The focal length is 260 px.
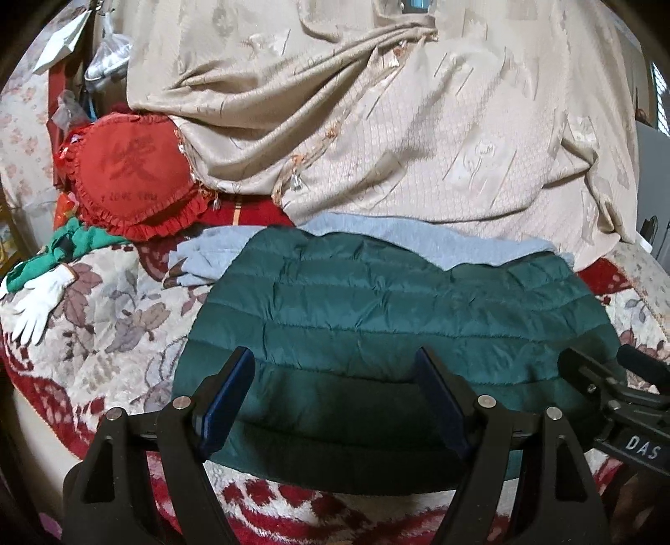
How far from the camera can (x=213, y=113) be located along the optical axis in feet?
1.34

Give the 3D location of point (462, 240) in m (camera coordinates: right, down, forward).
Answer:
(0.231, -0.074, 0.423)

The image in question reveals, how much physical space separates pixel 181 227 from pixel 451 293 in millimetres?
546

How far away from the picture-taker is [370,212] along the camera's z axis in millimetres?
468

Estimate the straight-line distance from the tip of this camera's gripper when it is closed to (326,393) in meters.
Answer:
0.04

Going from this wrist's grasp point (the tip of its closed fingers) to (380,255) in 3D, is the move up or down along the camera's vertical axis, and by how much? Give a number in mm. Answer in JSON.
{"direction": "up", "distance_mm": 60}

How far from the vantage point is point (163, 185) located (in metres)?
0.44

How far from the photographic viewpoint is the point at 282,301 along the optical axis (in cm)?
21.8

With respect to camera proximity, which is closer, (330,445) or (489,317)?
(330,445)

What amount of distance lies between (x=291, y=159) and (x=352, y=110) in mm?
160

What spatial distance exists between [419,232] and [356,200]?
13.7cm

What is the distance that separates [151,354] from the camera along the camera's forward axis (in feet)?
0.87

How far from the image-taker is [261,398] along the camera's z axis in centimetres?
15.0

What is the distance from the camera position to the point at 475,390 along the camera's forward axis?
14.1 cm

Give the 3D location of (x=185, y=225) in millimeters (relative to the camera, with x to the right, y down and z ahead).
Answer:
(-340, -126, 504)

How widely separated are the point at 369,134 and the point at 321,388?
448mm

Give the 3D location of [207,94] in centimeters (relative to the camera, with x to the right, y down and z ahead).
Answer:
(-32.1, -47.2, 46.4)

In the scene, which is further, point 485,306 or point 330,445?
point 485,306

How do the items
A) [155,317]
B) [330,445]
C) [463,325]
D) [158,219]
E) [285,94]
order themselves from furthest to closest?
[158,219], [285,94], [155,317], [463,325], [330,445]

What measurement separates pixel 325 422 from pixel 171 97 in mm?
768

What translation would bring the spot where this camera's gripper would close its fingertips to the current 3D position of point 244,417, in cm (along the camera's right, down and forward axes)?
(-5.8, 5.3, 1.2)

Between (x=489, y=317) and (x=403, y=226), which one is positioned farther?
(x=403, y=226)

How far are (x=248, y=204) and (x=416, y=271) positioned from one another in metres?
0.41

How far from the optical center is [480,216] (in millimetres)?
449

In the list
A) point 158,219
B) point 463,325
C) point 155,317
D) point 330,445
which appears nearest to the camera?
point 330,445

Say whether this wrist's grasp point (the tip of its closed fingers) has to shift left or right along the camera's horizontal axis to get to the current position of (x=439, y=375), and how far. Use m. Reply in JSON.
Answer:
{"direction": "right", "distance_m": 0.039}

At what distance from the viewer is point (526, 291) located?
0.24 meters
